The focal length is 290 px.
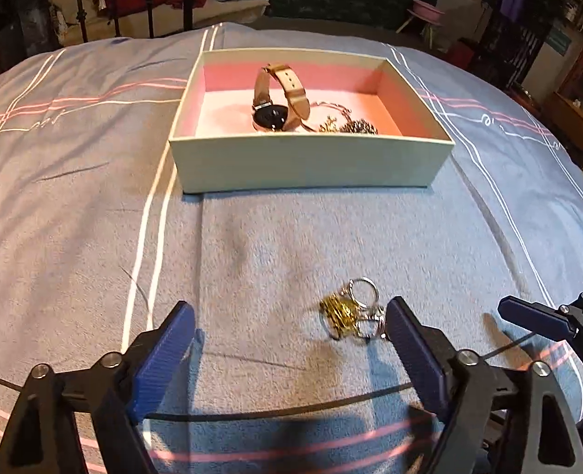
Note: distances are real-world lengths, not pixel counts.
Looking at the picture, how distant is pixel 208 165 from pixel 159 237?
0.056 metres

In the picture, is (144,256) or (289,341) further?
(144,256)

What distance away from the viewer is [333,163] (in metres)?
0.185

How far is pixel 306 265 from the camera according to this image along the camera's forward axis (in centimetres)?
16.6

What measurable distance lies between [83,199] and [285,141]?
0.158m

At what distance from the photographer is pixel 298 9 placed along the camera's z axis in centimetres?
181.9

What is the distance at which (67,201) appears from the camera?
0.168 meters

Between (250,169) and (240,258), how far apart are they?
2.31 inches

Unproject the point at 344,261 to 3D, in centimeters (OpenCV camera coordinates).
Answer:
(3.2, 1.5, 17.0)

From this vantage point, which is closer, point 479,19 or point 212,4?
point 212,4

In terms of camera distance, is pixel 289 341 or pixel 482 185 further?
pixel 482 185

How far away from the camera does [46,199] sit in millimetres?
164

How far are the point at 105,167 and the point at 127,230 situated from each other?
73 millimetres

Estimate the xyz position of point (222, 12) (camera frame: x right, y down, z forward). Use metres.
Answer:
(-0.331, -1.057, 1.008)

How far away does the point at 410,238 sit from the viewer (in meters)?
0.187

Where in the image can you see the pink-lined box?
(310, 163)

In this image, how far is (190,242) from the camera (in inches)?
6.69

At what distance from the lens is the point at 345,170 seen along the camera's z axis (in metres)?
0.192
